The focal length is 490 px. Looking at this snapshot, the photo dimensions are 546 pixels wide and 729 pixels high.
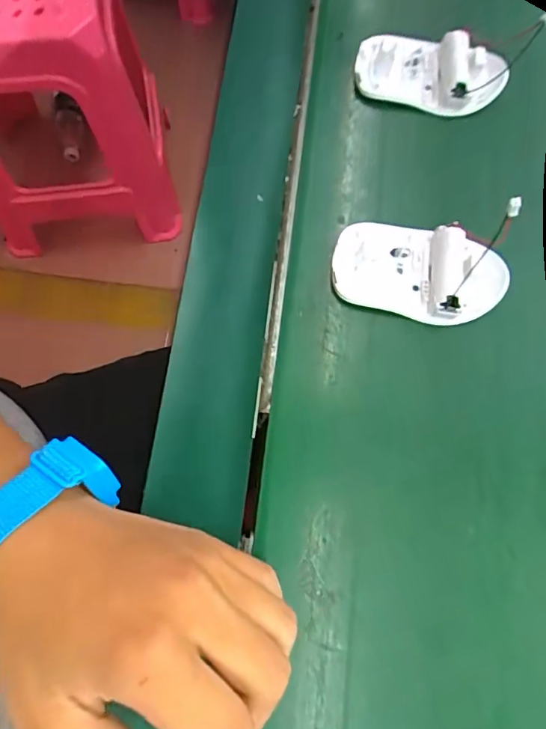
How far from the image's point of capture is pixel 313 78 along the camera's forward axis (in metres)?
0.340

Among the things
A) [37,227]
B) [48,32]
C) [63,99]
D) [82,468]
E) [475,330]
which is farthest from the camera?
[63,99]

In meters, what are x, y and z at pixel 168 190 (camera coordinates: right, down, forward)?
(-0.227, -0.379, 1.068)

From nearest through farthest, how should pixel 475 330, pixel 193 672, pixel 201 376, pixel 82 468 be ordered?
1. pixel 193 672
2. pixel 82 468
3. pixel 201 376
4. pixel 475 330

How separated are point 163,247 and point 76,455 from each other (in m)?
1.061

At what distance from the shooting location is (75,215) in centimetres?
107.0

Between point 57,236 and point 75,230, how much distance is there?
0.047 metres

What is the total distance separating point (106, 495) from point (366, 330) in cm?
16.2

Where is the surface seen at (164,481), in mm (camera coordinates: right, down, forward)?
(-56, 61, 256)

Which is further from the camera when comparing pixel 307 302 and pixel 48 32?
pixel 48 32

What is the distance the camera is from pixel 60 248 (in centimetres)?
116.6

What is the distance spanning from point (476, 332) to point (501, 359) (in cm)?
2.1

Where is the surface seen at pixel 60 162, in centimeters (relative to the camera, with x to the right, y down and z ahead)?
(-52.4, -50.0, 121.2)

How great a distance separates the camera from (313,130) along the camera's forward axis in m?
0.327

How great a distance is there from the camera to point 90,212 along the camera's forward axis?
1065 mm

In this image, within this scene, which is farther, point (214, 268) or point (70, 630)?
point (214, 268)

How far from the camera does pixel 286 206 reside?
0.998 feet

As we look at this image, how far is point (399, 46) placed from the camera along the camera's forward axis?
329mm

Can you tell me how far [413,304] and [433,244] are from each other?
39mm

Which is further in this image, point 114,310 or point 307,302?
point 114,310

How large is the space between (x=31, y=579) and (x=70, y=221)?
3.465ft

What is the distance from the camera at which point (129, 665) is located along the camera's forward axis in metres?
0.150

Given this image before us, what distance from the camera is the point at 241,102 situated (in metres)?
0.327
